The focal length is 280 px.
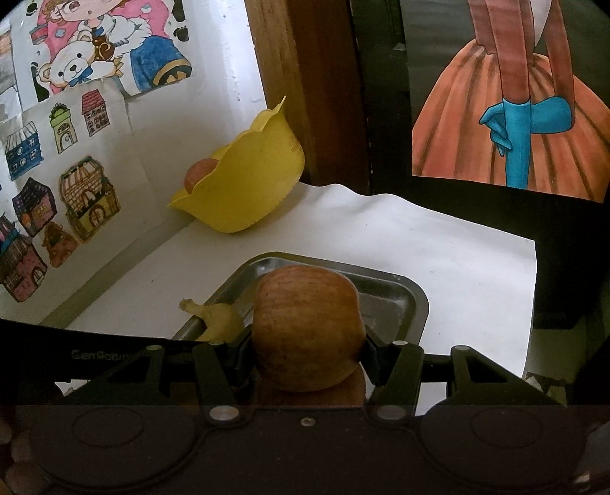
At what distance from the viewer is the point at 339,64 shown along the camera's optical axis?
445 mm

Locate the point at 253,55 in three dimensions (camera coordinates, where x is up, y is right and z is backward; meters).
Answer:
(0.351, -0.090, -0.384)

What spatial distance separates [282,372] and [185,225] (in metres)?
0.402

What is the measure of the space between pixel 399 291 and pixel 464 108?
49.5 cm

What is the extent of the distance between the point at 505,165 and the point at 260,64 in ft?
1.844

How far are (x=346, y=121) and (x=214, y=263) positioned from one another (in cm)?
38.1

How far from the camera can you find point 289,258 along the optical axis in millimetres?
307

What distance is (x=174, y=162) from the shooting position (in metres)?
0.397

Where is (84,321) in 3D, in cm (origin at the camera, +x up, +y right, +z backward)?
(-8.2, -30.8, -30.1)

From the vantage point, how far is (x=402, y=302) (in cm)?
24.2

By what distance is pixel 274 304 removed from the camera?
112 millimetres

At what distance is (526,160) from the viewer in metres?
0.485

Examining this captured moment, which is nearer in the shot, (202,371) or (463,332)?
(202,371)

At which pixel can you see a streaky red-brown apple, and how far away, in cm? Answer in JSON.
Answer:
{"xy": [307, 327], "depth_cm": 10.5}

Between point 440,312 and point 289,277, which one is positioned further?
point 440,312

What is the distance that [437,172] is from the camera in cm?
60.3

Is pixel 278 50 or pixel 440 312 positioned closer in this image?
pixel 440 312

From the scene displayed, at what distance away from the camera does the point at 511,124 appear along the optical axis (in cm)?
45.1
